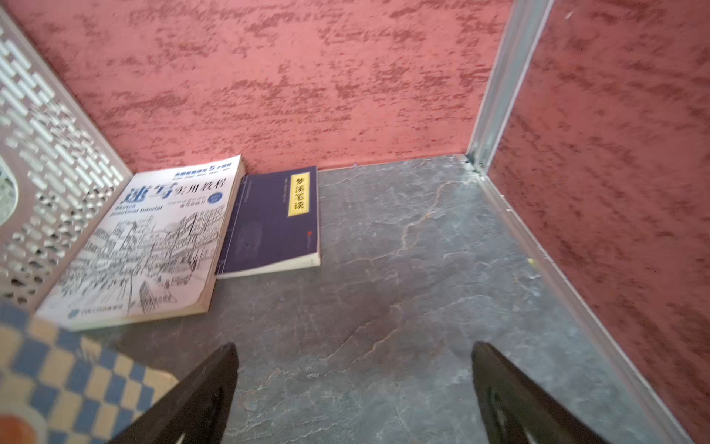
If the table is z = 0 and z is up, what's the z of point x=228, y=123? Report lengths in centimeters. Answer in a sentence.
Its height is 7.9 cm.
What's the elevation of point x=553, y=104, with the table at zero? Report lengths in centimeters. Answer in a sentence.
It's 10.9 cm up.
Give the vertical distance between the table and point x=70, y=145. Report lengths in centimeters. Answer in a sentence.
It's 9.8 cm up.
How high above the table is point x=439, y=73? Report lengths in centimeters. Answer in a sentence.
It's 11.8 cm up.
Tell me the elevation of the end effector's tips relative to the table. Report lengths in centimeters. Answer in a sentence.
I'd estimate 16.2 cm.
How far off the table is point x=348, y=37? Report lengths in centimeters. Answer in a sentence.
Its height is 17.3 cm.
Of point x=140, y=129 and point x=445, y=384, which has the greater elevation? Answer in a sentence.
It's point x=140, y=129.
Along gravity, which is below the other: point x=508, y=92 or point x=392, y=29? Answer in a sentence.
Point x=508, y=92 is lower.
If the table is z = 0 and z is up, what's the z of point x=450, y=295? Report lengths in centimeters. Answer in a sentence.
It's 0.0 cm up.
